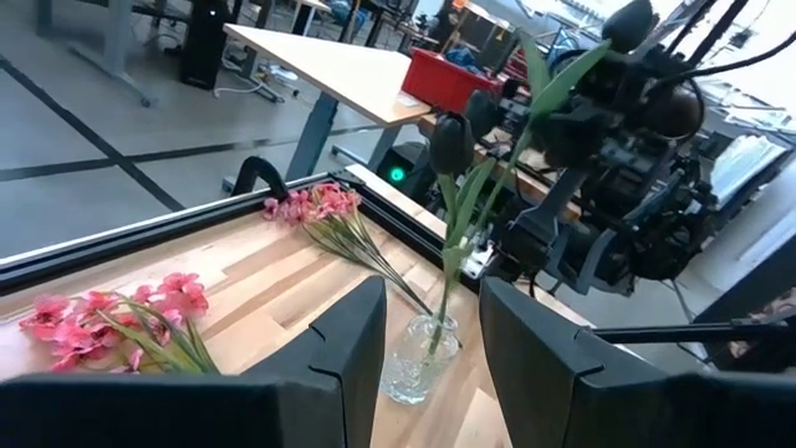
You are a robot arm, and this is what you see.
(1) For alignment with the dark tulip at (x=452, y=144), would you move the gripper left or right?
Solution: right
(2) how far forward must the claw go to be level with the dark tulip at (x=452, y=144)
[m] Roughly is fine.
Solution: 0.21
